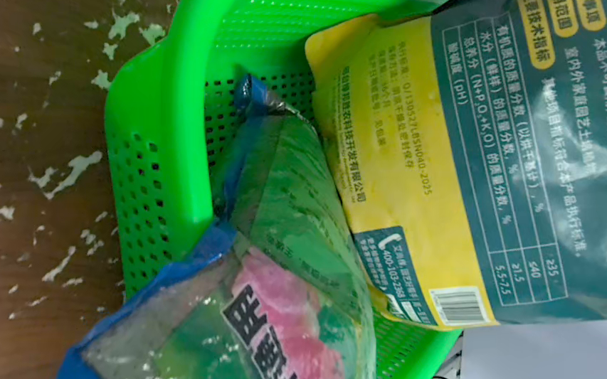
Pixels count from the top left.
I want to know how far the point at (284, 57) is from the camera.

About 343 millimeters

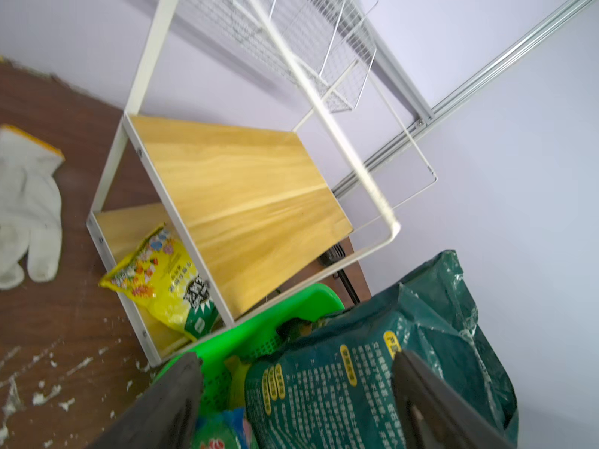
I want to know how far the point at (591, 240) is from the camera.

About 555 millimeters

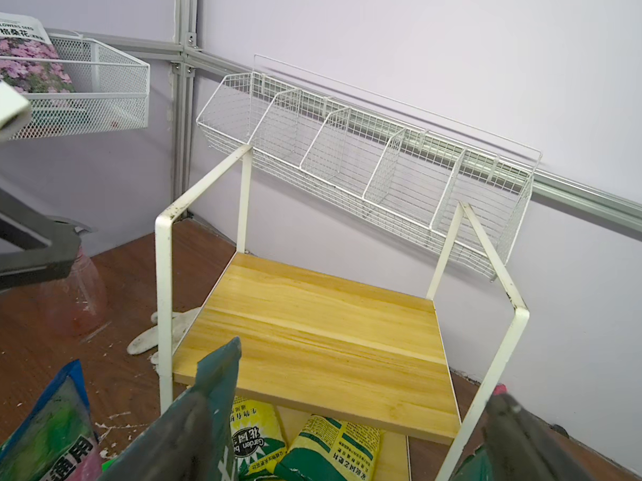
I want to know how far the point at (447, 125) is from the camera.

About 569 millimeters

